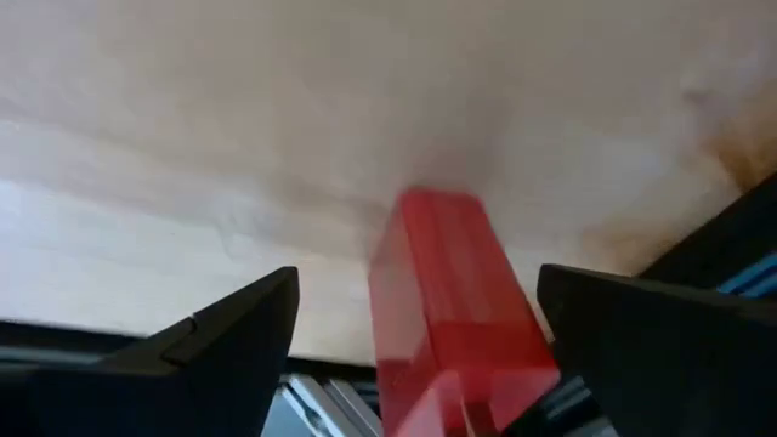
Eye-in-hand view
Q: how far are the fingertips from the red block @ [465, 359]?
1.3 inches
